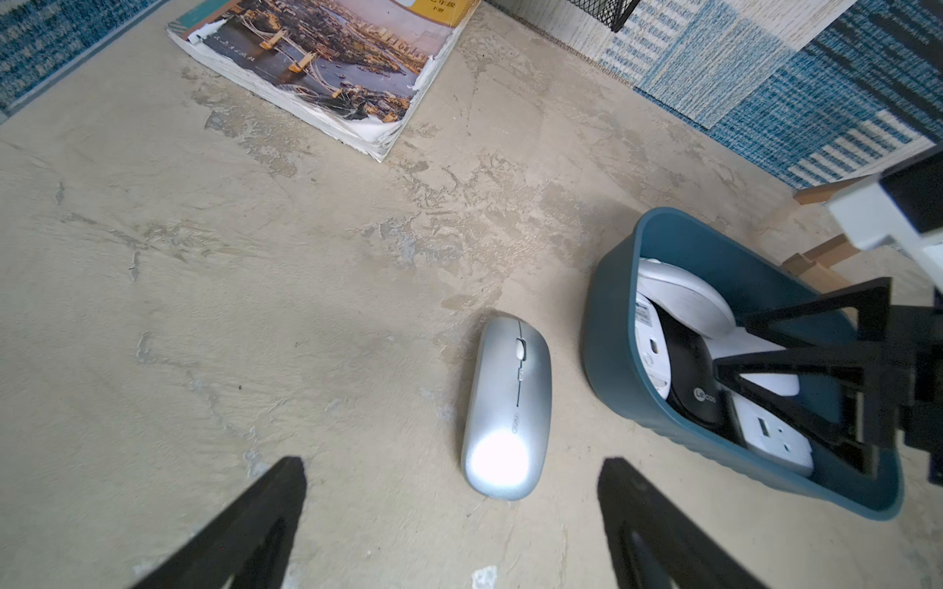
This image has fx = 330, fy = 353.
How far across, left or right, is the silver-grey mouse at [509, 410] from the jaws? right: 1.3 inches
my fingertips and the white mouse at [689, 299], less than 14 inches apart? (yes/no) yes
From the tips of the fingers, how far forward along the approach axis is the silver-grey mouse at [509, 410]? 3.4 inches
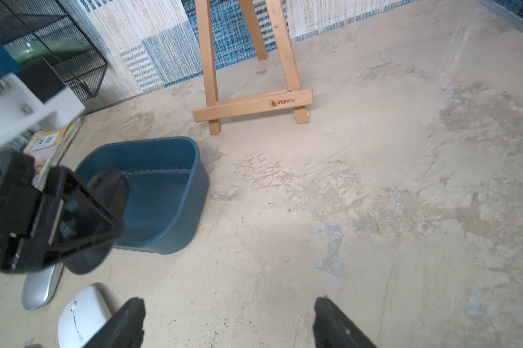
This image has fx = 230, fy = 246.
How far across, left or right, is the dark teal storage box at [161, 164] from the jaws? left: 4.9 inches
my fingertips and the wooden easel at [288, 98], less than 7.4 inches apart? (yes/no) no
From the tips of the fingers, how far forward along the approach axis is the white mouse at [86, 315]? 4.8 inches
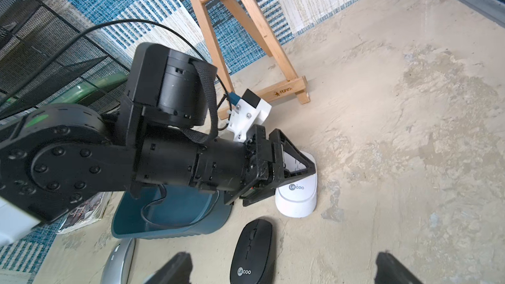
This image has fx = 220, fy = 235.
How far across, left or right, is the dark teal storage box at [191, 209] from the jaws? left: 7.1 inches
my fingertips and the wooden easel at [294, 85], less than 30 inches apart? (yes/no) yes
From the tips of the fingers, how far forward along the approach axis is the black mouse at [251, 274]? 4.5 inches
